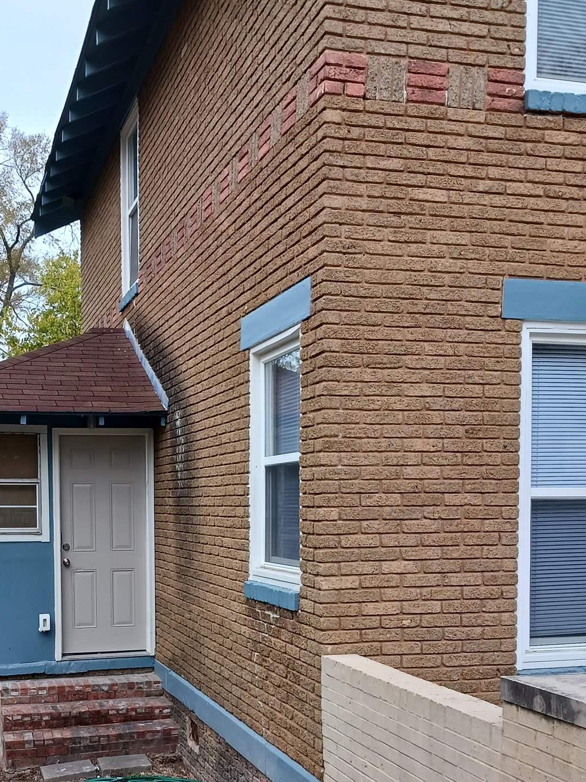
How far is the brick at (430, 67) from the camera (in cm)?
508.5
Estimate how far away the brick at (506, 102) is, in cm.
532.0
